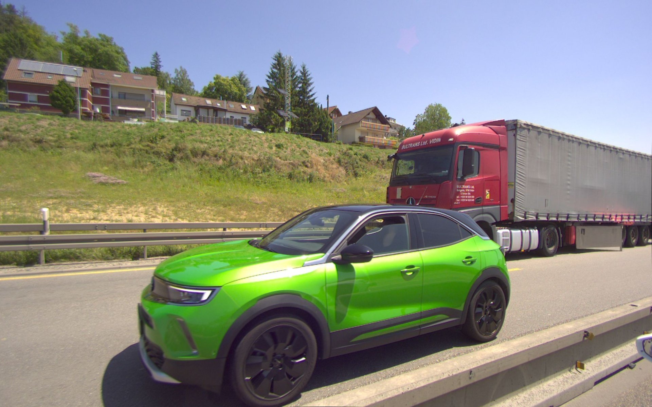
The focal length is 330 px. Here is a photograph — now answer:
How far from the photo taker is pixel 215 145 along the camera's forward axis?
32860mm

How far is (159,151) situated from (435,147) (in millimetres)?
28823

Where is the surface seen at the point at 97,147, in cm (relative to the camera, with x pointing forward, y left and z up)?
(3010, 2080, 509)

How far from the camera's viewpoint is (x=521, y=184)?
1007 cm

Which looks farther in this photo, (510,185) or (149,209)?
(149,209)

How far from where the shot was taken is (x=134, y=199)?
18.6 meters

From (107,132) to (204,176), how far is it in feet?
49.1

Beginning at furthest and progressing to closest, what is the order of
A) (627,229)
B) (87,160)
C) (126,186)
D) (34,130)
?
(34,130) → (87,160) → (126,186) → (627,229)

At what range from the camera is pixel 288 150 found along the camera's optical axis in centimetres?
3586

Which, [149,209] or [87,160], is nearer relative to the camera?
[149,209]

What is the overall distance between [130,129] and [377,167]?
29.2m

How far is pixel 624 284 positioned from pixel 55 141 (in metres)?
40.3

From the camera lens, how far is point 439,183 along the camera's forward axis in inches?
364

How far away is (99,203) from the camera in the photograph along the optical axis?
1729cm

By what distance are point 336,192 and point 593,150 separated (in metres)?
17.8

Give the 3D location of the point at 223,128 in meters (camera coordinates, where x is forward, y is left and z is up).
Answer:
(35.81, 11.29, 7.99)

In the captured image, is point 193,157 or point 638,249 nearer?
point 638,249

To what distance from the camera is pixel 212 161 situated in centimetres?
2983

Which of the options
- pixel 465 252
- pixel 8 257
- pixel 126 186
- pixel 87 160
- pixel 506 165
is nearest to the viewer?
pixel 465 252

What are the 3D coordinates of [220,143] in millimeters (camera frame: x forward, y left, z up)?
(33163, 10713, 5953)

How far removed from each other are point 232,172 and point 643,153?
26.5 meters

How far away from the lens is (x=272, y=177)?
29381 mm

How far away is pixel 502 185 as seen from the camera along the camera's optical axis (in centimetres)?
955
